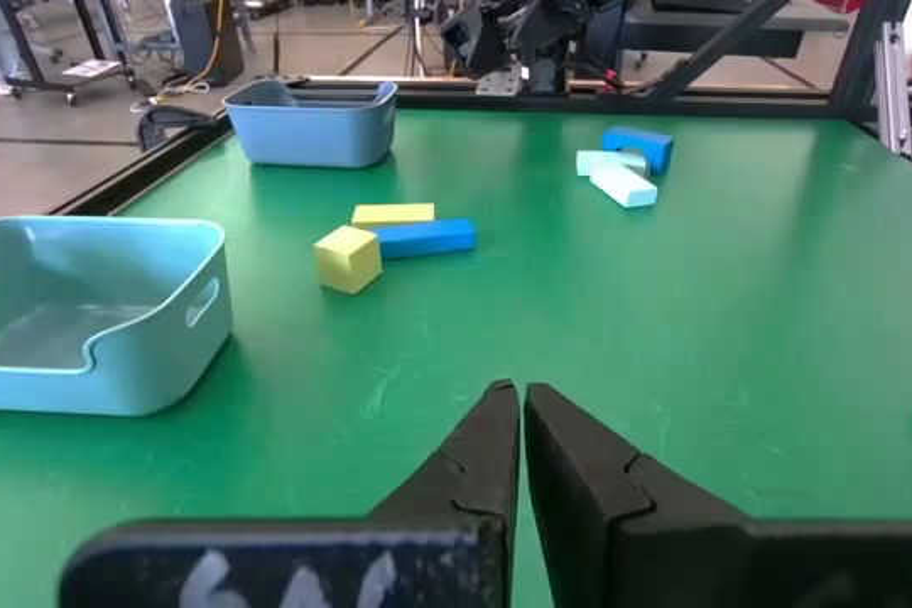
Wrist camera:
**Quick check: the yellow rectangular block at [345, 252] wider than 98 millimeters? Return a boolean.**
false

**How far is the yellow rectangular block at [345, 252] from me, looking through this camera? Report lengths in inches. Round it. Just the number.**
16

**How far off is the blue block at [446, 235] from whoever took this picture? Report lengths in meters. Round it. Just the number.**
0.46

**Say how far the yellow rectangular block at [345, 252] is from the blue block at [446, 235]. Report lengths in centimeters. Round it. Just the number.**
9

